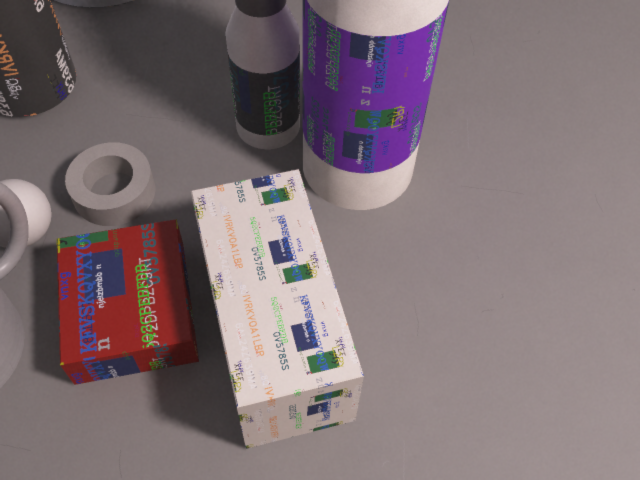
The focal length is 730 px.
**Which one is less deep in the scene, the point at (454,172) or the box at pixel (124,302)? Tell me briefly.**
The box at pixel (124,302) is closer to the camera.

**Please determine whether the point at (108,53) is closer to the camera than the point at (234,195). (Y/N)**
N.

**What's the depth of the point at (296,67) in this frame (mm)? Tell me briefly.**
That's 462 millimetres.

**How far does the point at (175,338) lie from the point of view of this shot (mm)? Tell me briefly.**
400 millimetres, roughly.

**what is distance of the point at (144,177) to the camera
Measure in mm. Tell me briefly.**
I'd estimate 472 millimetres.

